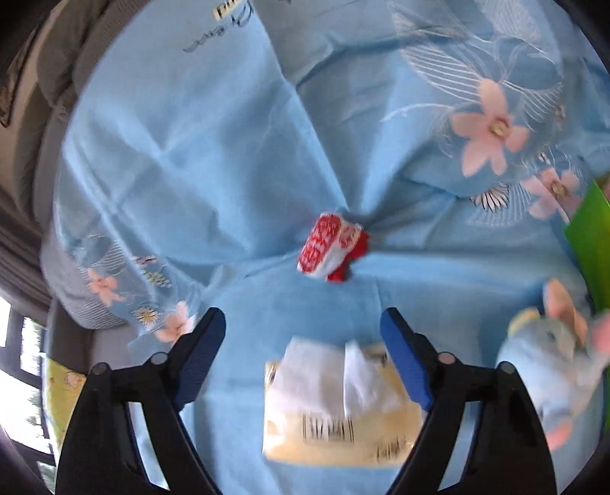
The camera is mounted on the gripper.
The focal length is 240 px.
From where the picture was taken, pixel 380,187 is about 17.2 cm away.
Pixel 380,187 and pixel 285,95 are 9.9 cm apart.
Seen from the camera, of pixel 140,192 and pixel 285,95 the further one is pixel 140,192.
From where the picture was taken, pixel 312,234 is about 21.1 cm away.
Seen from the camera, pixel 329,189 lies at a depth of 18.3 cm.
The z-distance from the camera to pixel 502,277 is 14.8 cm.
